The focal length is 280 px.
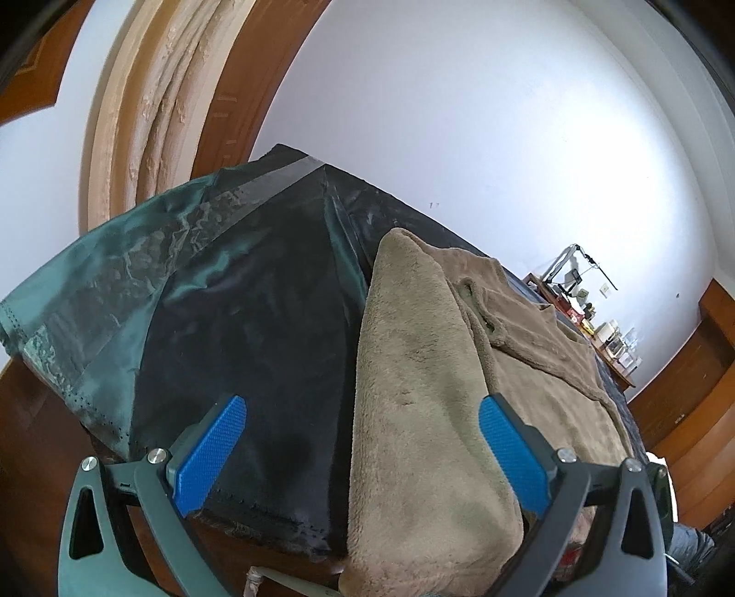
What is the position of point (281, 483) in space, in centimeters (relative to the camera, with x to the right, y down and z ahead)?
(-4.0, 8.3, 11.3)

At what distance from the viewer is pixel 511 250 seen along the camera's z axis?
171.9cm

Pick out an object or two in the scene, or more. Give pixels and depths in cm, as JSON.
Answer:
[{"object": "tan fleece garment", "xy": [528, 331], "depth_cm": 35.9}, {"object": "bench", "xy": [257, 349], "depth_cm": 16.5}]

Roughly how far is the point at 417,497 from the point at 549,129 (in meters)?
1.93

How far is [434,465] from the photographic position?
0.482 feet

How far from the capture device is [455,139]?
4.292ft

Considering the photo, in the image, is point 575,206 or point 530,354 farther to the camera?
point 575,206

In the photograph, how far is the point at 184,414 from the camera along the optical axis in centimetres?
11.1

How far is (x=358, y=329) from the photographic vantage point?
0.743 ft

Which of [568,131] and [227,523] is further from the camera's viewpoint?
[568,131]

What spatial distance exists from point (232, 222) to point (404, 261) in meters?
0.18

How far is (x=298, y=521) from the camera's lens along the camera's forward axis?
10.2 cm

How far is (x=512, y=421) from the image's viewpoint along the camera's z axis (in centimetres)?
8.4

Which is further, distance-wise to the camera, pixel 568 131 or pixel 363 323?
pixel 568 131

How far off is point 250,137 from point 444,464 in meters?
1.66

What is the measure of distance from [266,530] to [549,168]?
2.00 meters

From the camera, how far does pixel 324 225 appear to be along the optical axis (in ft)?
1.10

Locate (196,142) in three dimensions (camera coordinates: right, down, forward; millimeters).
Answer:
(-512, -513, 630)
